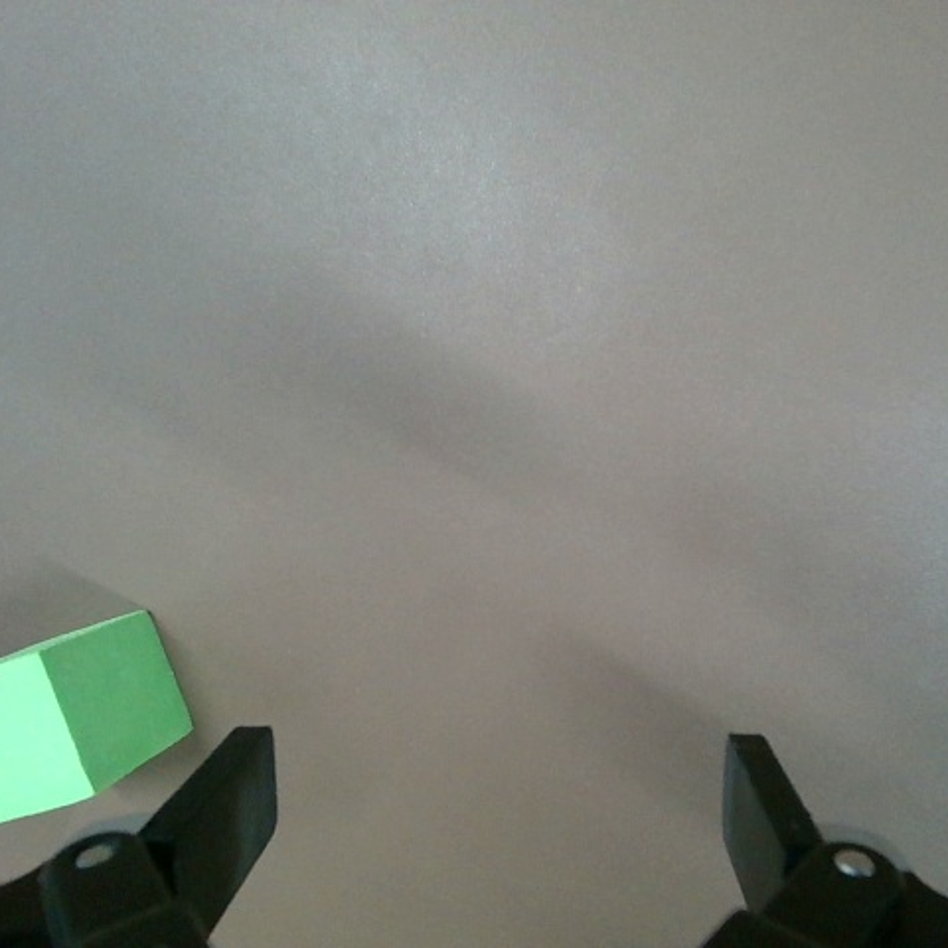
<question>The gripper must shift which way to line up with the green block, left or right?</question>
<answer>left</answer>
<question>Robot, how far forward along the approach axis is the green block from your fingertips in mm?</question>
<answer>118</answer>
